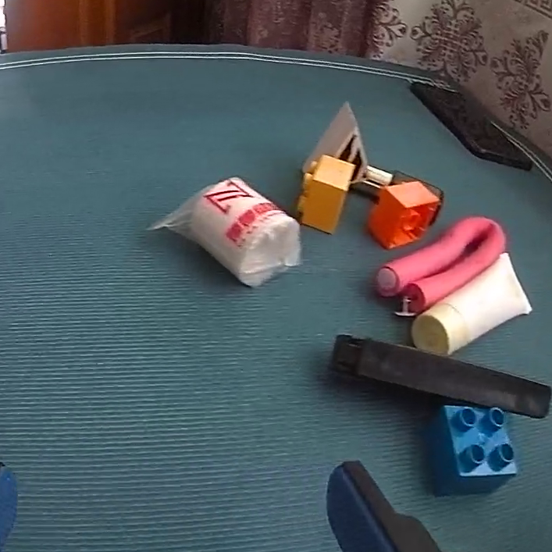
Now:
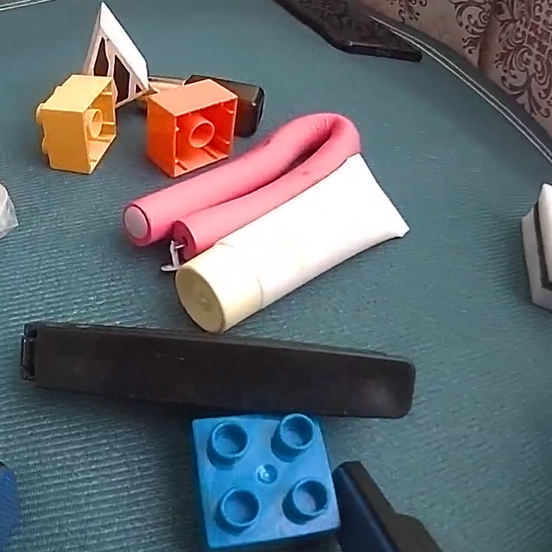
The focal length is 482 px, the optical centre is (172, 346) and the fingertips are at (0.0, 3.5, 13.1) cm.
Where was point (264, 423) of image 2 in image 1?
[479, 411]
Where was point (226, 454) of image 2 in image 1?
[467, 424]
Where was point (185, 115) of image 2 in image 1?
[410, 208]
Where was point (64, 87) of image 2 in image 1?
[322, 164]
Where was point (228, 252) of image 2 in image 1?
[451, 310]
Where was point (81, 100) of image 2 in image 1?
[340, 179]
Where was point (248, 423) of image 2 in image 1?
[473, 409]
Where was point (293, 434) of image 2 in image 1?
[494, 418]
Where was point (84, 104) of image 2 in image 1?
[343, 181]
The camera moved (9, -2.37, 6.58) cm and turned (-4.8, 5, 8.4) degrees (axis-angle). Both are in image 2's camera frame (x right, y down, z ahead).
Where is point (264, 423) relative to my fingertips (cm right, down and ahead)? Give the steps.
Match in image 1: (479, 411)
Lens distortion: too large to triangulate
Depth: about 11.3 cm
Right of the camera = (x - centre x) * depth / focal length = (264 - 172) * 11.3 / 482 = 2.2 cm
Down from the camera = (y - centre y) * depth / focal length = (423 - 346) * 11.3 / 482 = 1.8 cm
From the fingertips = (right, down, depth) - fingertips = (2.2, 1.8, 11.3) - (0.0, 3.5, 13.1) = (2.2, -1.7, -1.8) cm
Would closing now pinch that exact spot? no
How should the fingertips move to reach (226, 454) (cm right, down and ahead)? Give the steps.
Match in image 1: (467, 424)
Lens distortion: too large to triangulate
Depth: about 10.6 cm
Right of the camera = (x - centre x) * depth / focal length = (226 - 172) * 10.6 / 482 = 1.2 cm
Down from the camera = (y - centre y) * depth / focal length = (454 - 346) * 10.6 / 482 = 2.4 cm
From the fingertips = (right, down, depth) - fingertips = (1.2, 2.4, 10.6) - (0.0, 3.5, 13.1) = (1.2, -1.1, -2.5) cm
Would closing now pinch that exact spot? maybe
